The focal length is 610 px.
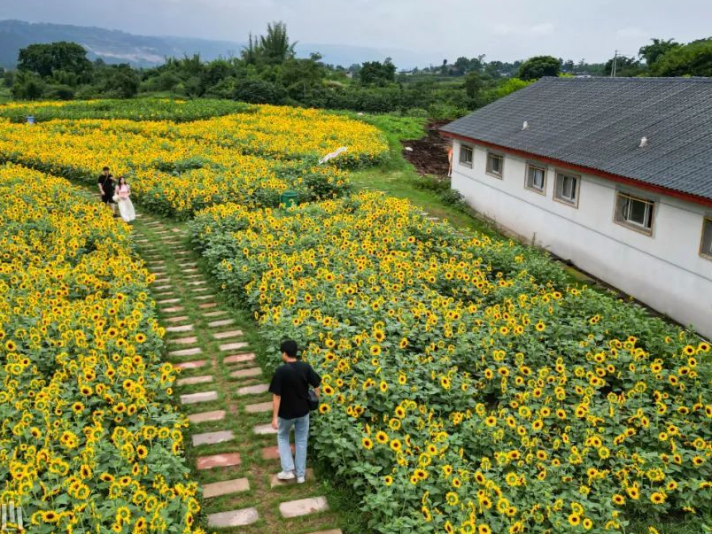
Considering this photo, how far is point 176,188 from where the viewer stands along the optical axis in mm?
16575

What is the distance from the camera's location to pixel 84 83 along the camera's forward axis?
57.0 meters

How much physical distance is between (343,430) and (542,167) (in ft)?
36.1

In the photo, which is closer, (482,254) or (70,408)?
(70,408)

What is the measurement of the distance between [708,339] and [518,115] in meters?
10.6

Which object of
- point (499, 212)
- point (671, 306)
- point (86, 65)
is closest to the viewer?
point (671, 306)

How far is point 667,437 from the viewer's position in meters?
6.79

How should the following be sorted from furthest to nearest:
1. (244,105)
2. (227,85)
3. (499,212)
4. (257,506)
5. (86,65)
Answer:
1. (86,65)
2. (227,85)
3. (244,105)
4. (499,212)
5. (257,506)

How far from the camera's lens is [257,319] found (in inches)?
377

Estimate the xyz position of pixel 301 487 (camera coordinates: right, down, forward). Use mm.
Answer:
(-565, 2251, 6365)

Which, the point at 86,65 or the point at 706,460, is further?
the point at 86,65

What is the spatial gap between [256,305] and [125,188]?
22.2ft

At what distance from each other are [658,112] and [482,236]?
4.69m

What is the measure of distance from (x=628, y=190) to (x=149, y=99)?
38.1 metres

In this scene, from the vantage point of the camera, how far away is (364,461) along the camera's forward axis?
6313 millimetres

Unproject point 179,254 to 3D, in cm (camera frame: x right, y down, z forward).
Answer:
(-387, -28, 1320)

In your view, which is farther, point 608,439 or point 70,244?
point 70,244

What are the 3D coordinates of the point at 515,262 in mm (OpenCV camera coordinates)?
(3042, -98, 11826)

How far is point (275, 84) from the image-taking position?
46.0 metres

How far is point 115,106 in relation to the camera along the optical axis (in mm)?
37250

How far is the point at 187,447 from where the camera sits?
684 cm

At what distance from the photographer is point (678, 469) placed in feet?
21.0

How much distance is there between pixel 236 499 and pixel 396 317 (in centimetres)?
358
